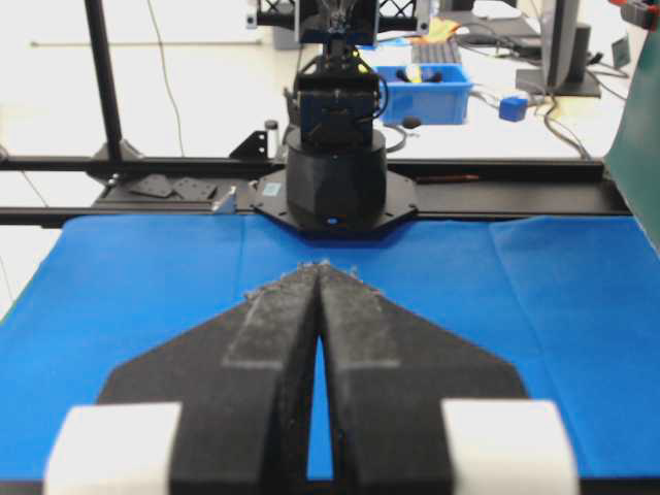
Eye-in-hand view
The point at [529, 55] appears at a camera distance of 182 cm.
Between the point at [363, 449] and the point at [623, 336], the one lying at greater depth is the point at [623, 336].
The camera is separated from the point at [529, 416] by 8 cm.
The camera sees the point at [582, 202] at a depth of 86 cm.
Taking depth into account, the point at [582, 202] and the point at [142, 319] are 57 cm apart.
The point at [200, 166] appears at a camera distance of 97 cm.
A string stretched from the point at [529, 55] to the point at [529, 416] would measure 191 cm.
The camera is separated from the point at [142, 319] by 63 cm.
